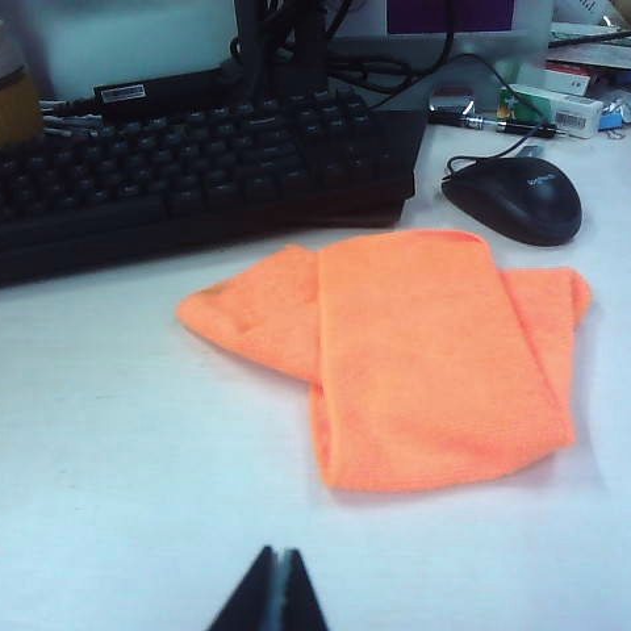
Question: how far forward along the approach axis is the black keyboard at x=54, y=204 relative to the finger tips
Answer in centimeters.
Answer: 31.3 centimeters or so.

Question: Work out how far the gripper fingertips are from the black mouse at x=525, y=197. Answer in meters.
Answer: 0.338 meters, roughly.

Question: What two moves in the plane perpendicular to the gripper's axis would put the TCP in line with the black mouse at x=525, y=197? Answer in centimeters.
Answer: The alignment correction needed for the black mouse at x=525, y=197 in the gripper's frame is 12.6 centimeters right and 4.0 centimeters down.

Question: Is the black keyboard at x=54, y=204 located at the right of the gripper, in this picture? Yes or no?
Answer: no

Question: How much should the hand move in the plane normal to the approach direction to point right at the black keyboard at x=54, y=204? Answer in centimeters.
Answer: Move the gripper 18.0 centimeters left and 4.6 centimeters down.

